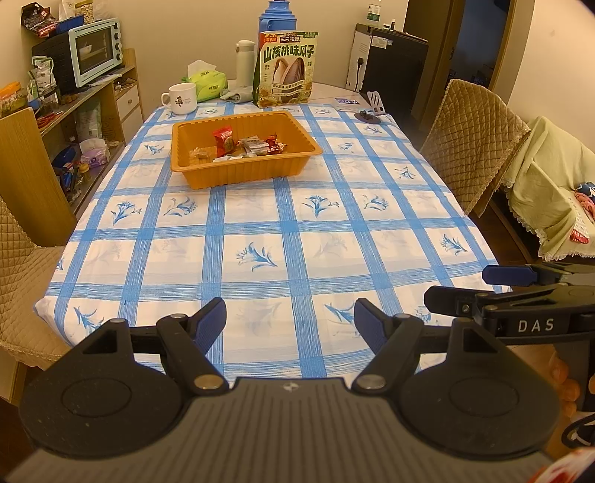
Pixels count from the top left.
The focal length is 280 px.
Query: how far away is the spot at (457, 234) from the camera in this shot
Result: 47.8cm
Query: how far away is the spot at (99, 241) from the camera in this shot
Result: 38.9cm
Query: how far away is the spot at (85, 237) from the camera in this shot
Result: 39.1cm
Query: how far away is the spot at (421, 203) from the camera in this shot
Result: 53.0cm
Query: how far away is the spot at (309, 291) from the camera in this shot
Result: 37.0cm
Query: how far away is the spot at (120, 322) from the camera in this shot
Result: 8.3cm
